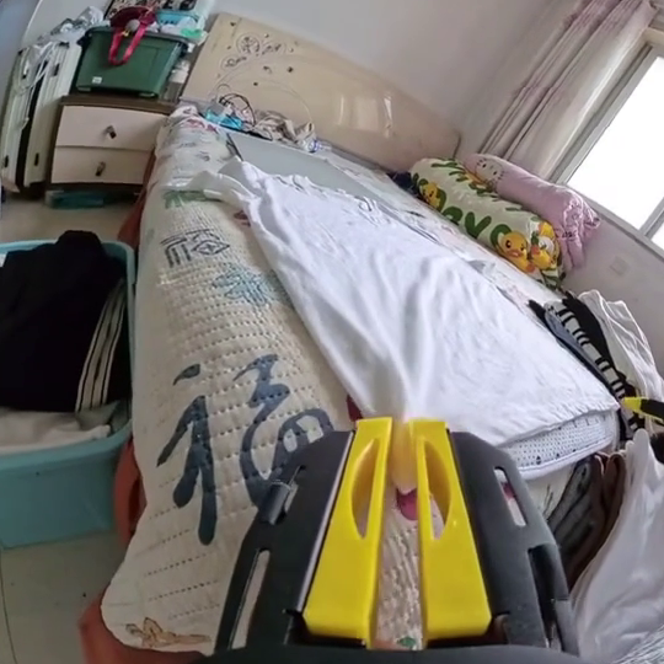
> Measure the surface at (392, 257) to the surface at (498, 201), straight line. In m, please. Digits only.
2.10
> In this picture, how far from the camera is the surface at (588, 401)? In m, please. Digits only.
0.57
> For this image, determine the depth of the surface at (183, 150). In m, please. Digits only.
1.15
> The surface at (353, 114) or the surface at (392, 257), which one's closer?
surface at (392, 257)
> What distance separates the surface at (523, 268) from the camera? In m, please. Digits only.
2.23
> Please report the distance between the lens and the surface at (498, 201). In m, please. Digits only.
2.35
